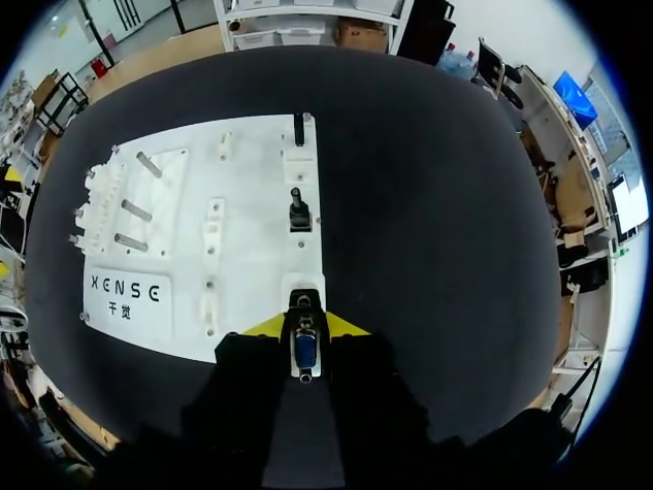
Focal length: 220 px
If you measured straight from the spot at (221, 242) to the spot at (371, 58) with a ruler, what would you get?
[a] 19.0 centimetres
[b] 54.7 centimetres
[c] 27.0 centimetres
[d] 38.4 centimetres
d
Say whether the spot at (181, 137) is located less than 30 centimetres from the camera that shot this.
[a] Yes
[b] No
a
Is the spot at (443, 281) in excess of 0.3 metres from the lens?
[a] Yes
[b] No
b
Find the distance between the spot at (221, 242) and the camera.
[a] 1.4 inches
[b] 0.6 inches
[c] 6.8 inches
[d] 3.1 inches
c
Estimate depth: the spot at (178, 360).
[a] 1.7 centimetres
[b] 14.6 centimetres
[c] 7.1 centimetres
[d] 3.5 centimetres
b
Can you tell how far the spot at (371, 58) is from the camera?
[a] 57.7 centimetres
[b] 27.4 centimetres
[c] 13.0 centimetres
b
